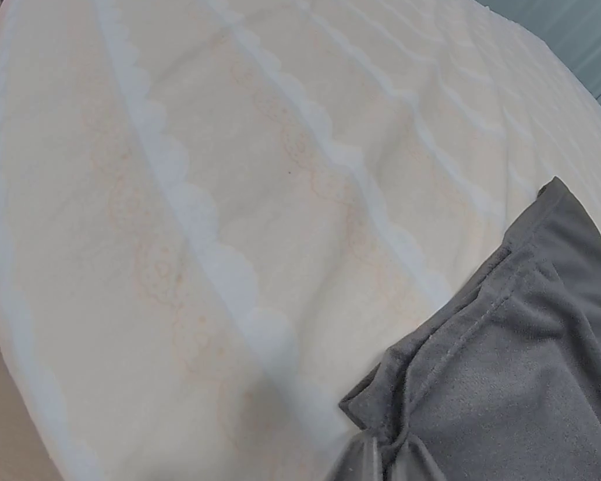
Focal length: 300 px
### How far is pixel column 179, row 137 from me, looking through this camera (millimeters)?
Pixel column 179, row 137 sits about 133 millimeters away.

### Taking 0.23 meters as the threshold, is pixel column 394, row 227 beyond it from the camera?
Nope

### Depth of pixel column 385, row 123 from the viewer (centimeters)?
About 17.6 centimeters.

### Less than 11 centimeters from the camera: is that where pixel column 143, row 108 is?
Nope

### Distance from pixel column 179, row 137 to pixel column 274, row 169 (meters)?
Roughly 0.044 meters.

